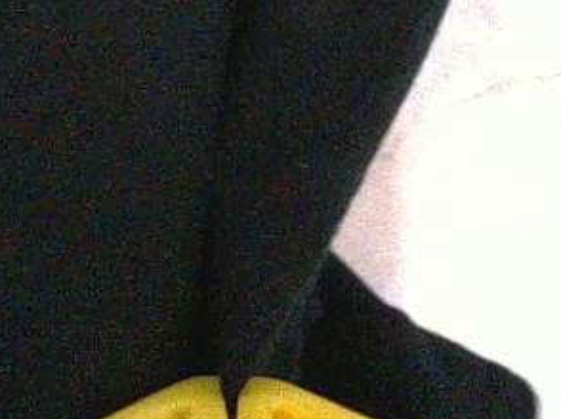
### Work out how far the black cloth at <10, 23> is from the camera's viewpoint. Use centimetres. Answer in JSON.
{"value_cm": 12.5}

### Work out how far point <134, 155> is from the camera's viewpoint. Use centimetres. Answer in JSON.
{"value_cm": 13.2}

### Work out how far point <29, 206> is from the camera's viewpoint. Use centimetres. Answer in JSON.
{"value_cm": 12.3}

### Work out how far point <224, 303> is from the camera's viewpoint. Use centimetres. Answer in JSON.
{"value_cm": 11.7}

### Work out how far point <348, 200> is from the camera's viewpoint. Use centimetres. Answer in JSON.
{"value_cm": 14.4}

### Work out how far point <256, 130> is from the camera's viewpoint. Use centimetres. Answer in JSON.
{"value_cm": 14.3}

